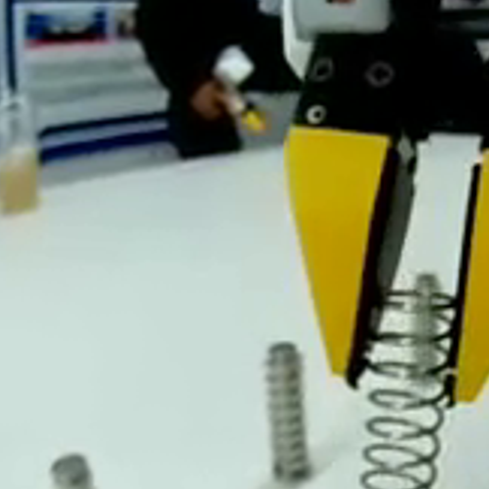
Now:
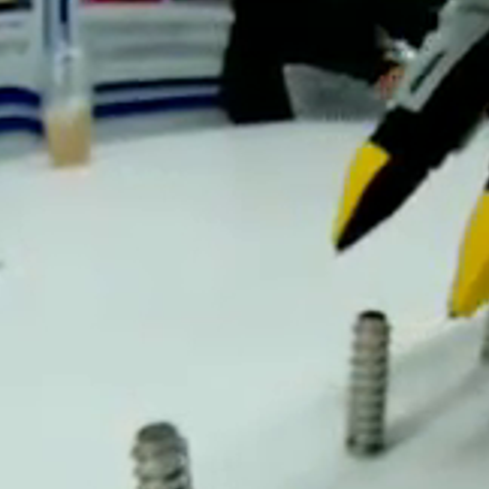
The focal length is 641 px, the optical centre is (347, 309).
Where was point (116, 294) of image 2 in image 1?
[61, 339]
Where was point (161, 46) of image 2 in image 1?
[107, 85]
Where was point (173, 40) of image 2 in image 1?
[119, 78]
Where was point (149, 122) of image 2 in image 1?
[97, 162]
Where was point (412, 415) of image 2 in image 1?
[333, 439]
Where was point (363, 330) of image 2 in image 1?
[276, 362]
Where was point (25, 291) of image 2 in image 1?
out of view
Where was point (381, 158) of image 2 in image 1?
moved
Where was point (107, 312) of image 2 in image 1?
[52, 357]
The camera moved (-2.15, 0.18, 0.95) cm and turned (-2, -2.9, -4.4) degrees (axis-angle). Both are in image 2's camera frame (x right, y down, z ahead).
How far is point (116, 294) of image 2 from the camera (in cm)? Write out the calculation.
Match in image 1: (61, 339)
Lens distortion: too large to triangulate
Depth ≈ 39.9 cm
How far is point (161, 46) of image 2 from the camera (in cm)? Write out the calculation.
Match in image 1: (107, 85)
Lens distortion: too large to triangulate
Depth ≈ 230.5 cm
